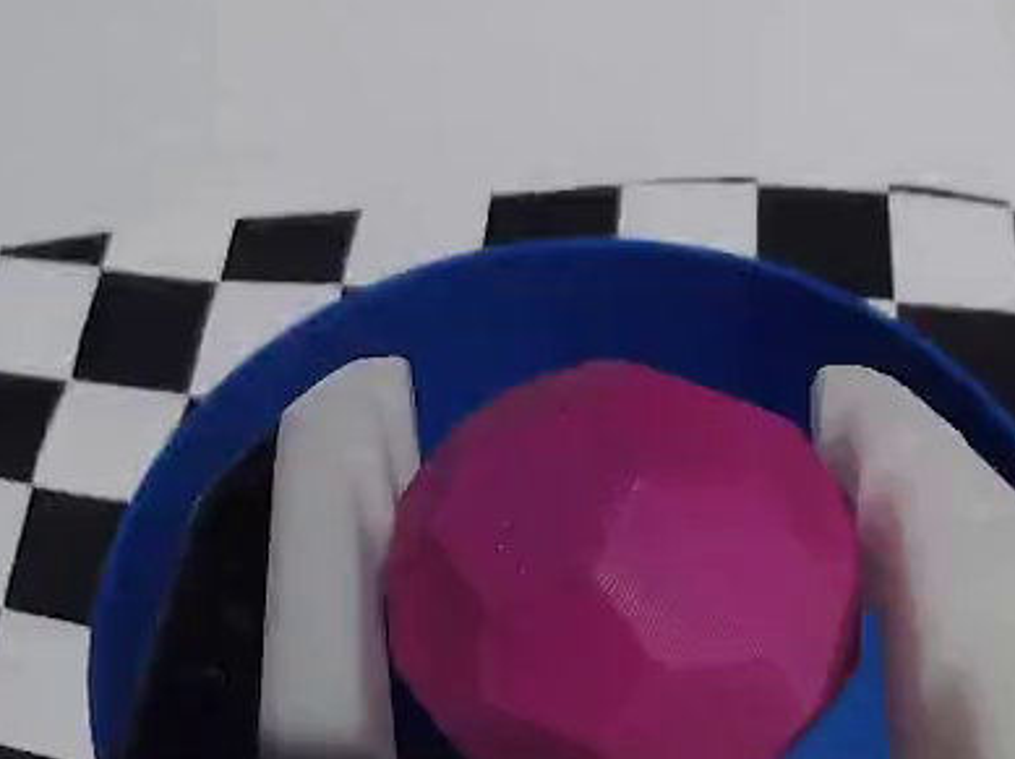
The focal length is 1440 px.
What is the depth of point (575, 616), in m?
0.082
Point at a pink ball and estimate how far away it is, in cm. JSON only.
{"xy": [619, 580], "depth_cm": 8.2}
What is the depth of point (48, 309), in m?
0.202
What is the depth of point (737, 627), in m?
0.084
